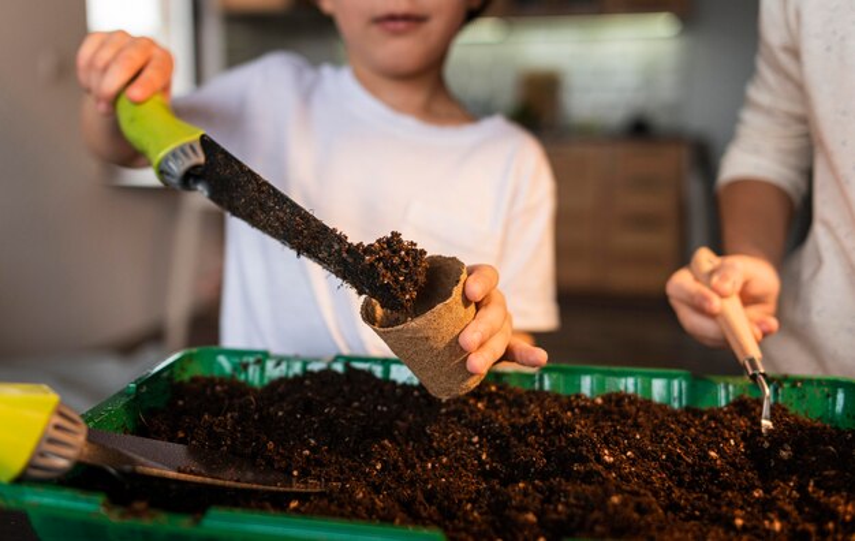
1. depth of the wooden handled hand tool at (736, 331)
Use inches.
30.7 in
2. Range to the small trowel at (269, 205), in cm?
70.0 cm
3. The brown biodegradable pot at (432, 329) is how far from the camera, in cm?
67.3 cm
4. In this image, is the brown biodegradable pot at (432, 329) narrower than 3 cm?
No
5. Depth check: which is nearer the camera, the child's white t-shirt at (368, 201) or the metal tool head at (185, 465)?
The metal tool head
